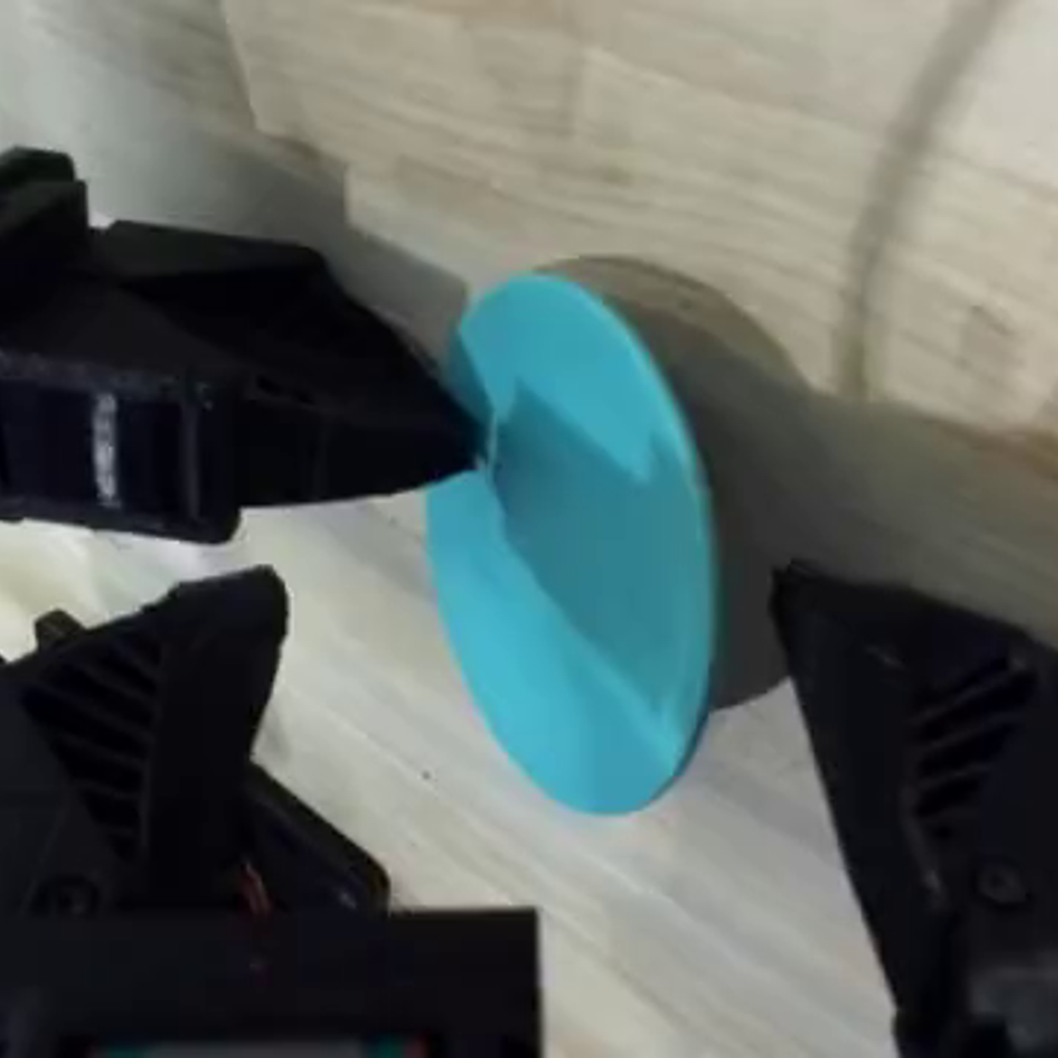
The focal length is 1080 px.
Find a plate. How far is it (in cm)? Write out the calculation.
Position in the image: (592, 589)
Opposite edges: (573, 283), (573, 806)
Apparent size = 806 - 283 = 523 px
Real size ~ 11.1 cm
Distance from the camera = focal length * real size / apparent size = 1080 * 11.1 / 523 = 22.9 cm
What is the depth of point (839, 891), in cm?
25.6
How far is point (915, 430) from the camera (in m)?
0.199
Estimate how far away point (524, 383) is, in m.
0.233
